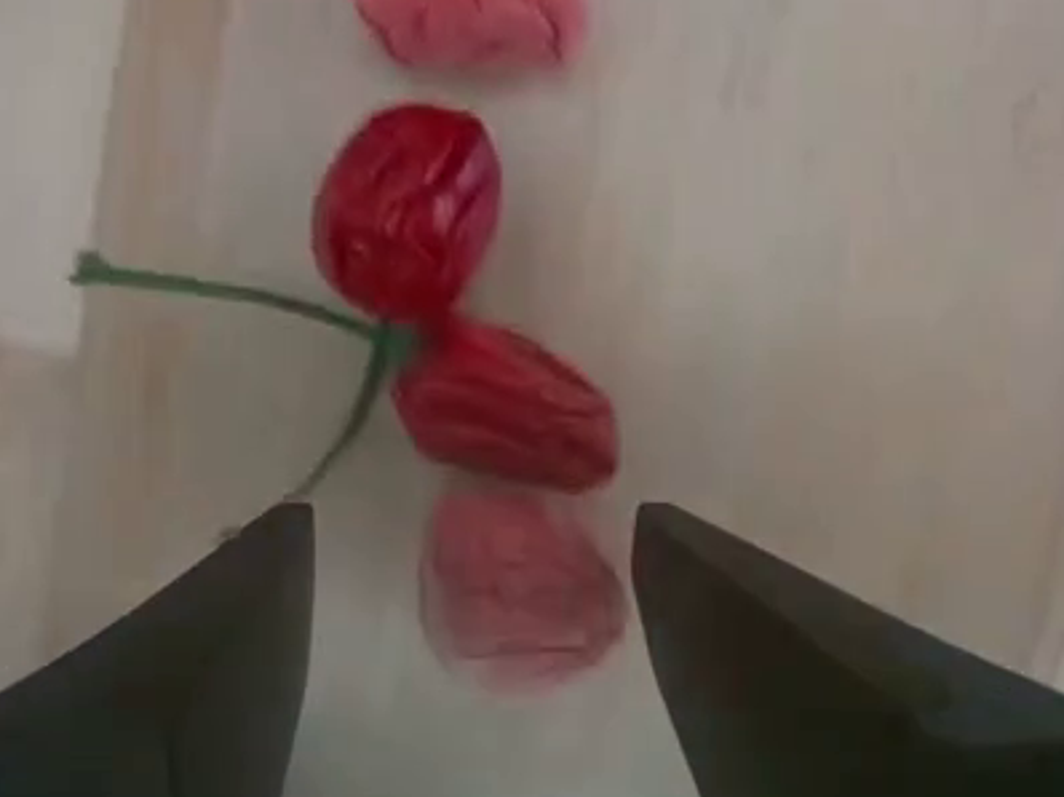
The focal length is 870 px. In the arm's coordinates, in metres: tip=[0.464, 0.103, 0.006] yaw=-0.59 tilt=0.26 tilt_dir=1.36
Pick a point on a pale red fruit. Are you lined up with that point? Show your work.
Pale red fruit: pixel (522, 584)
Spot straight below the gripper: (487, 527)
Error right in the image ≈ 0.004 m
Error up in the image ≈ -0.007 m
Image right, in the arm's axes = (cos(yaw), sin(yaw)) = (cos(-0.59), sin(-0.59)) = (0.831, -0.556)
Image up, in the arm's axes = (-sin(yaw), cos(yaw)) = (0.556, 0.831)
Move = error right · image right + error up · image up = 0.004 · (0.831, -0.556) + (-0.007) · (0.556, 0.831) = (-0.001, -0.008) m
Target = tip + move = (0.464, 0.103) + (-0.001, -0.008) = (0.463, 0.095) m
Length of the move = √((-0.001)² + (-0.008)²) = 0.008 m
Lined up (within 0.02 m)? 0.008 < 0.02, so yes
